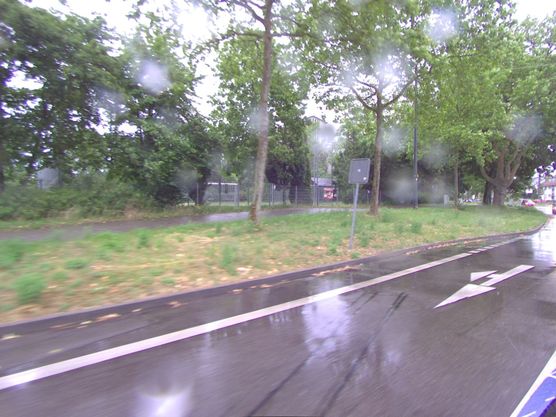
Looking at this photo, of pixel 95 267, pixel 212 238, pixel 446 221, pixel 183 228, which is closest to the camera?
pixel 95 267

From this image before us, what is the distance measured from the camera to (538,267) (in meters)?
7.73

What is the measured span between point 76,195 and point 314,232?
381 inches

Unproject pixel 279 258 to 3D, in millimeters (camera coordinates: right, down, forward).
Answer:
(52, 1102, 7961)

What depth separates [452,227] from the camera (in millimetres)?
14793

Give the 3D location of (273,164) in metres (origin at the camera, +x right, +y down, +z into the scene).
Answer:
(-0.30, -2.78, 22.58)

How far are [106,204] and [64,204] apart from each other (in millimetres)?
1454

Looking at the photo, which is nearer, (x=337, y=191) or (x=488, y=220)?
(x=488, y=220)

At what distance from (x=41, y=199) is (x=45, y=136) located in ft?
15.3

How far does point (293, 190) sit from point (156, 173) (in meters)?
13.2

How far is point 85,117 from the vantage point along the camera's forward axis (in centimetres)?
1527

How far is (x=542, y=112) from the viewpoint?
24.9 metres

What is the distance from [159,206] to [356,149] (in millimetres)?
20750

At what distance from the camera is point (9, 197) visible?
41.4 ft

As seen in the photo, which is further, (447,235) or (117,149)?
(117,149)

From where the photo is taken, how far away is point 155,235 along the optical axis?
29.3 ft

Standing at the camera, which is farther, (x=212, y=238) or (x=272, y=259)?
(x=212, y=238)

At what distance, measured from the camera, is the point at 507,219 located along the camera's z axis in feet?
67.4

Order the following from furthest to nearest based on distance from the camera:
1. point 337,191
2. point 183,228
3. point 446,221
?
1. point 337,191
2. point 446,221
3. point 183,228

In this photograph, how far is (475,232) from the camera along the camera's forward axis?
46.0 feet

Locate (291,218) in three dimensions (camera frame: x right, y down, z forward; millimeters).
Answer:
(532, 383, 13805)

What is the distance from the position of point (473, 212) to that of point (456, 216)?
200 inches

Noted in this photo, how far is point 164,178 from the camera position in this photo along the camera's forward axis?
16098 mm
